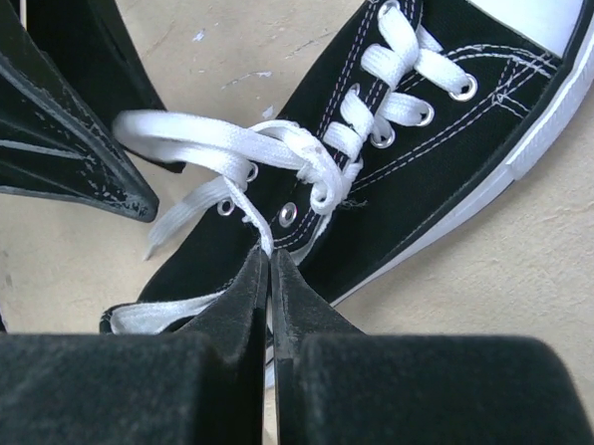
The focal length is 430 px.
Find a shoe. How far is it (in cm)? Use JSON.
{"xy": [435, 102], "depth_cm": 15.5}
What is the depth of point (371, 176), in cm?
16.7
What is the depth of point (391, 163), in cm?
16.4
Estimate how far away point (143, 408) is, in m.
0.031
